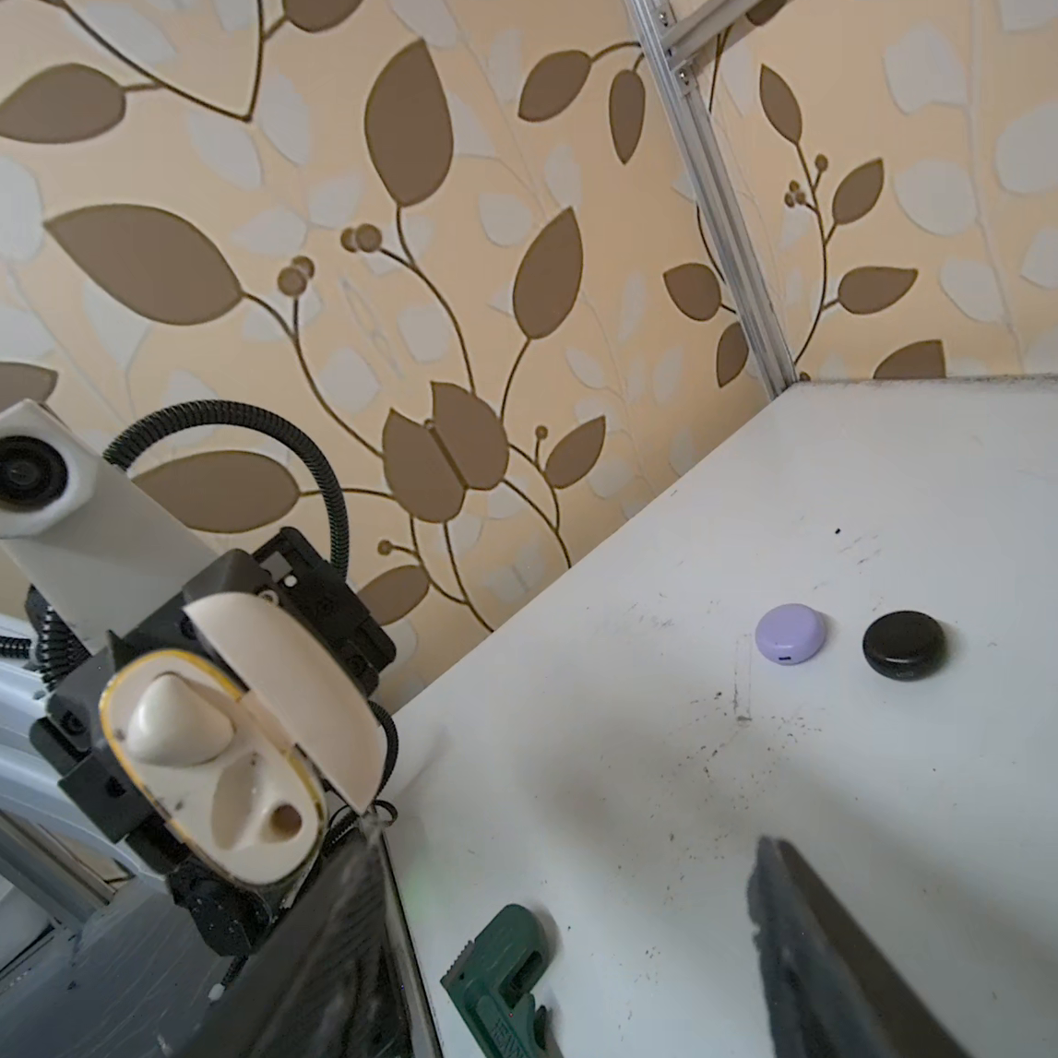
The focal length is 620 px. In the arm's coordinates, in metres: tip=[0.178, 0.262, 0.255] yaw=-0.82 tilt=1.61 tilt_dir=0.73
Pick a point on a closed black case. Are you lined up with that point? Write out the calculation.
Closed black case: at (905, 642)
Where the gripper would land, going straight down: below the image
Error right in the image ~ 0.133 m
Error up in the image ~ 0.267 m
Image right, in the arm's axes = (cos(yaw), sin(yaw)) = (cos(-0.82), sin(-0.82)) = (0.682, -0.731)
Image up, in the arm's axes = (-sin(yaw), cos(yaw)) = (0.731, 0.682)
Move = error right * image right + error up * image up = 0.133 * (0.682, -0.731) + 0.267 * (0.731, 0.682) = (0.286, 0.085) m
New position = tip + move = (0.178, 0.262) + (0.286, 0.085) = (0.464, 0.347) m
Length of the move = sqrt(0.286**2 + 0.085**2) = 0.298 m
Lined up (within 0.02 m)? 0.298 >= 0.02, so no
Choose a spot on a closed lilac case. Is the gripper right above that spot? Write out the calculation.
Closed lilac case: at (791, 635)
Where the gripper would land, going straight down: below the image
Error right in the image ~ 0.075 m
Error up in the image ~ 0.317 m
Image right, in the arm's axes = (cos(yaw), sin(yaw)) = (cos(-0.82), sin(-0.82)) = (0.682, -0.731)
Image up, in the arm's axes = (-sin(yaw), cos(yaw)) = (0.731, 0.682)
Move = error right * image right + error up * image up = 0.075 * (0.682, -0.731) + 0.317 * (0.731, 0.682) = (0.283, 0.161) m
New position = tip + move = (0.178, 0.262) + (0.283, 0.161) = (0.461, 0.423) m
Length of the move = sqrt(0.283**2 + 0.161**2) = 0.326 m
Lined up (within 0.02 m)? 0.326 >= 0.02, so no
